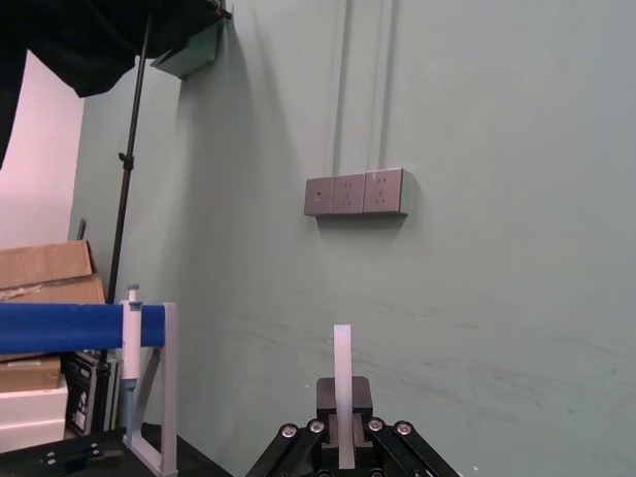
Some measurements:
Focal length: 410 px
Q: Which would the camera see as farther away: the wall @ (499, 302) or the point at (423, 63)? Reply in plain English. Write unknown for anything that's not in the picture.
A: I think the point at (423, 63).
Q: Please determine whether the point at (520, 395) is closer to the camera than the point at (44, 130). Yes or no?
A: yes
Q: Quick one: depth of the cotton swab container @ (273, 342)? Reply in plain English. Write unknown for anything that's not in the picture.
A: unknown
